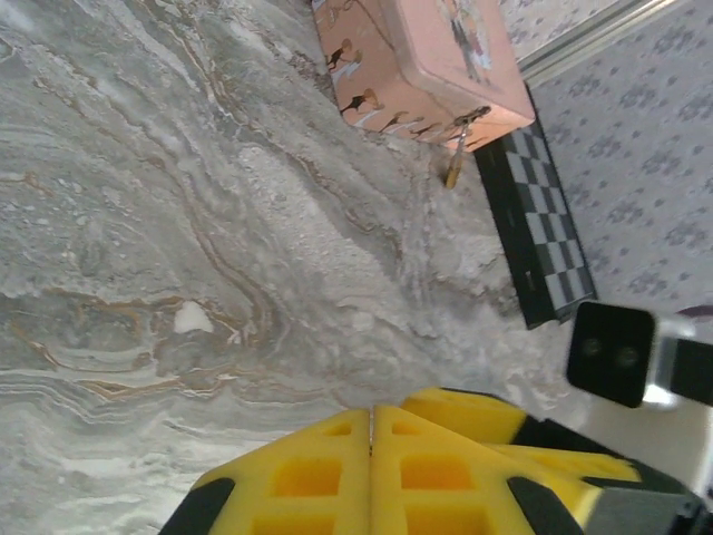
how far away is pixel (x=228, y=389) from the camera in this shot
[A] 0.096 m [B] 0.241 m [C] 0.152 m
B
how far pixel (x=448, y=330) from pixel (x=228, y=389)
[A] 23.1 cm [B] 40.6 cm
A
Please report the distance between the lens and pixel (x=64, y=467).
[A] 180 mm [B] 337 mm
A
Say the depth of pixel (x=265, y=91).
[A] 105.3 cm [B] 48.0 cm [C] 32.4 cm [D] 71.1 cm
C
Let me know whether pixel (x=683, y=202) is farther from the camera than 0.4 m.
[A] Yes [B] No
A
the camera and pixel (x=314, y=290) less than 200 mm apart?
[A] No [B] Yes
A
